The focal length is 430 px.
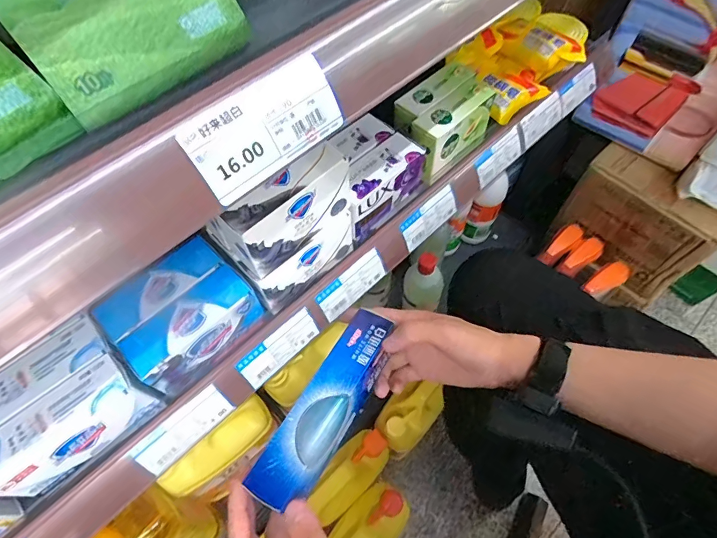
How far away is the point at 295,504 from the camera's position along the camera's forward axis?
322mm

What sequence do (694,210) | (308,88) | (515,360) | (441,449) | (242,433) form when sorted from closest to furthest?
1. (308,88)
2. (515,360)
3. (242,433)
4. (694,210)
5. (441,449)

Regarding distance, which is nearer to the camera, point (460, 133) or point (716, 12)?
point (460, 133)

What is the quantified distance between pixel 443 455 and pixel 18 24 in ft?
2.80

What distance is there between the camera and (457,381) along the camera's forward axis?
428mm

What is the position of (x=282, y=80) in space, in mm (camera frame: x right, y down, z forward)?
(-36, -88, 201)

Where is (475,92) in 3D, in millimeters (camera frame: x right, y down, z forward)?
(118, -178, 436)

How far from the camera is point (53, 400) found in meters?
0.30

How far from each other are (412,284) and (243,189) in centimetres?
52.8

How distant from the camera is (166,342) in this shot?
31.3 centimetres

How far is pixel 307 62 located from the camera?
0.20 meters

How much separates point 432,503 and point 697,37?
2.747ft

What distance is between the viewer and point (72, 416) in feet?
0.96

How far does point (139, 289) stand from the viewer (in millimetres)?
333

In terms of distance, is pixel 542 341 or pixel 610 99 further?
pixel 610 99

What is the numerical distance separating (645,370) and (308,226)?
31.0cm

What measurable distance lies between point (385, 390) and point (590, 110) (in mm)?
610

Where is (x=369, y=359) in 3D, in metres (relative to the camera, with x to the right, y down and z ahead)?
(0.010, 0.081, 0.386)

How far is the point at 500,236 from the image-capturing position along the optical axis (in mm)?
946

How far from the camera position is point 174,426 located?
362 mm

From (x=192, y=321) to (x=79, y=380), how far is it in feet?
0.28

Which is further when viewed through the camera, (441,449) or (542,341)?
(441,449)

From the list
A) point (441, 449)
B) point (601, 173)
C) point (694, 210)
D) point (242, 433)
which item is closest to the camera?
point (242, 433)
